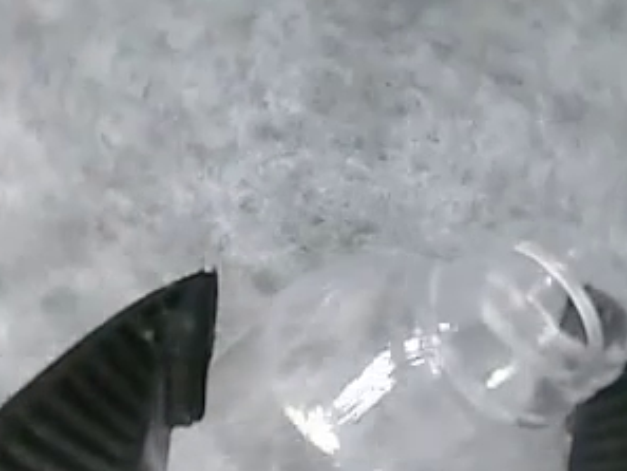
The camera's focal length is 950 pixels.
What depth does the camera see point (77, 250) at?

16.4 cm, roughly.

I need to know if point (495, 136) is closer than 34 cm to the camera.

Yes.

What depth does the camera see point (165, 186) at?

Somewhere near 15.7 cm.

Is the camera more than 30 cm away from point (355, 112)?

No.

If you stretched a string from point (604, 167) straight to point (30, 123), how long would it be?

Estimated: 9.3 cm.

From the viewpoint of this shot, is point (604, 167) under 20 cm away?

Yes.

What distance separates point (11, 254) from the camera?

Looks like 16.4 cm.

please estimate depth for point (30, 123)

Around 15.2 cm.

